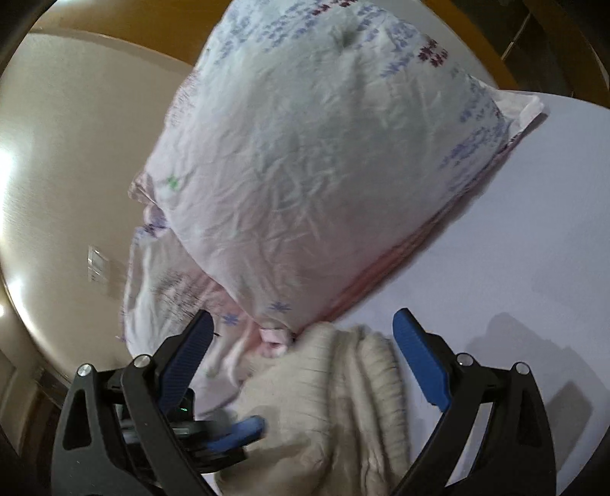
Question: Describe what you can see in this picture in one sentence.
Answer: My black gripper with blue pads is over a beige cloth, beside a pile of white and pinkish fabric with a floral pattern on a pale surface.

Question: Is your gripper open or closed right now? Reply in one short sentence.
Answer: My gripper is open.

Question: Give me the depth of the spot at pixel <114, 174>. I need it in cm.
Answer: 38.4 centimeters.

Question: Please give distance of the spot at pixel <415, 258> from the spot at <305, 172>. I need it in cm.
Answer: 13.8 centimeters.

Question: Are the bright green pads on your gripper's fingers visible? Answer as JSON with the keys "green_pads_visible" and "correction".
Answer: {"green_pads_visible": false, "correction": "The pads on the fingers are blue, not green."}

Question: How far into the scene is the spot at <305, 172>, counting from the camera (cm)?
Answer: 18.3 centimeters.

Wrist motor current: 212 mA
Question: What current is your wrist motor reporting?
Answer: 212 mA

